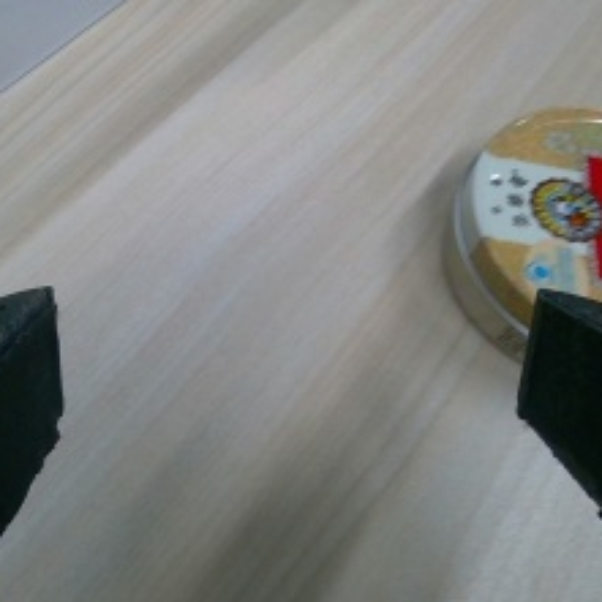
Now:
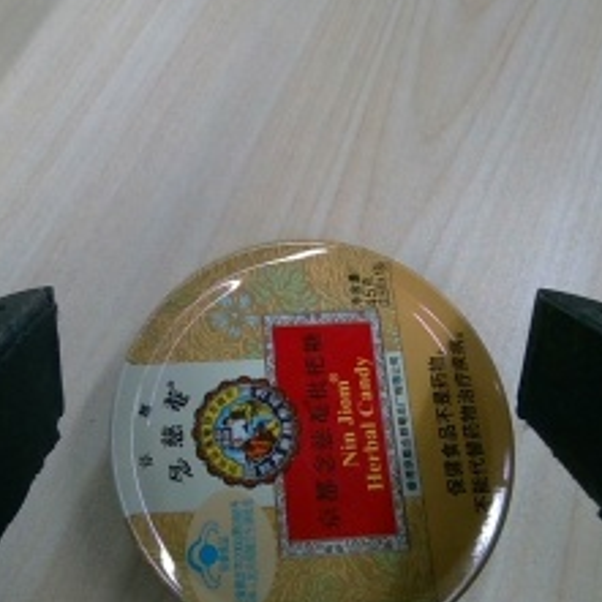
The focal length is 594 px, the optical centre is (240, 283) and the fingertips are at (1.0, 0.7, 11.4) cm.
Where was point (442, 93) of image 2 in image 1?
out of view
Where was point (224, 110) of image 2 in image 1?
[519, 52]
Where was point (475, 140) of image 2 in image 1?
out of view
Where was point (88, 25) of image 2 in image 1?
out of view
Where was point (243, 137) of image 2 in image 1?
[532, 72]
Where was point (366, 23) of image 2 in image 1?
out of view
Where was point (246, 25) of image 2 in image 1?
[538, 4]
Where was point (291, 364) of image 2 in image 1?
[600, 180]
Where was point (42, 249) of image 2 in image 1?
[379, 109]
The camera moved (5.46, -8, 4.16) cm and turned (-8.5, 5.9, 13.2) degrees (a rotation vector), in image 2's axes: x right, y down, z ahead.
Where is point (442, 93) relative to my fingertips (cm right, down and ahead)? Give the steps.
In image 1: out of view, so can't triangulate
Estimated depth ~ 15.3 cm
Right of the camera = (x - centre x) * depth / focal length = (442 - 240) * 15.3 / 594 = 5.2 cm
Down from the camera = (y - centre y) * depth / focal length = (93 - 283) * 15.3 / 594 = -4.9 cm
From the fingertips = (right, down, depth) - fingertips = (5.2, -4.9, 15.3) - (1.0, 0.7, 11.4) = (4.2, -5.6, 3.9) cm
Would the fingertips close on that exact spot? no
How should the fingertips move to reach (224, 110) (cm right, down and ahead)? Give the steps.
In image 1: (519, 52)
Lens distortion: small
With the camera's turn undone = (519, 52) rotated by (8.5, -5.9, -13.2) degrees = (395, -99)
Disparity in y = -99 - 110 = -209 px
Pixels from centre = -99 - 283 = -382 px
Depth = (focal length * move down - pixels from centre * move ahead) / disparity = (594 * (-8) - (-382) * 4.16) / (-209) = (-4752 - (-1589.12)) / (-209) = -3162.88 / (-209) = 15.1 cm
Right of the camera = (x - centre x) * depth / focal length = (224 - 240) * 15.1 / 594 = -0.4 cm
Down from the camera = (y - centre y) * depth / focal length = (110 - 283) * 15.1 / 594 = -4.4 cm
From the fingertips = (right, down, depth) - fingertips = (-0.4, -4.4, 15.1) - (1.0, 0.7, 11.4) = (-1.4, -5.1, 3.7) cm
Would the fingertips close on that exact spot? no
